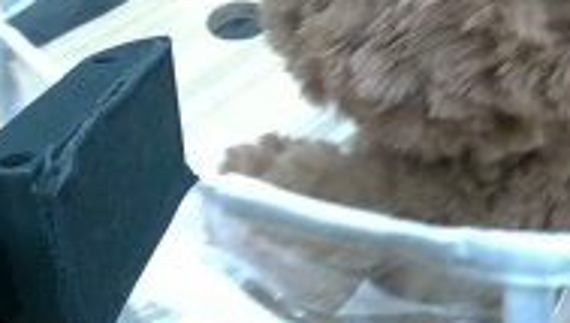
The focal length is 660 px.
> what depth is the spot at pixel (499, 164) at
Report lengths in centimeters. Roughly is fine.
I'd estimate 16 centimeters.
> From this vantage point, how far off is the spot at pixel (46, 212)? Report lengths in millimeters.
It's about 74 millimeters away.
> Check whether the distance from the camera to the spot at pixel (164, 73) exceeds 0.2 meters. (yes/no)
No.
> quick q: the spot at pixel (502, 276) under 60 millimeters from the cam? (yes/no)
No.
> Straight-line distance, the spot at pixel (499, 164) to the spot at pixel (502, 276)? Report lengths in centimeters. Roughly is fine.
They're about 4 centimeters apart.
